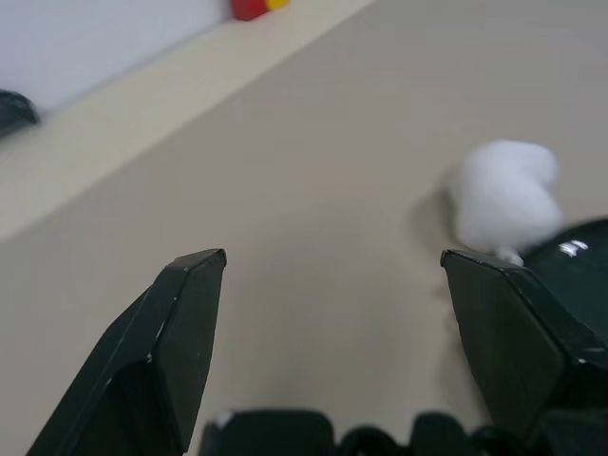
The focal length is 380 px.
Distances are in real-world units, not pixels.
the spot at 194,270 / the spot at 87,192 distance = 29.4 centimetres
distance from the spot at 126,344 to the spot at 503,291 = 7.0 centimetres
the spot at 87,192 depth estimate = 31.9 centimetres
the spot at 408,235 depth from viewpoint = 21.2 centimetres
distance the spot at 172,419 to the spot at 129,154 = 33.3 centimetres
distance from camera to the spot at 503,291 = 7.3 centimetres
the spot at 129,154 z-depth = 34.9 centimetres
sensor-to-spot at 126,344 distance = 6.1 centimetres
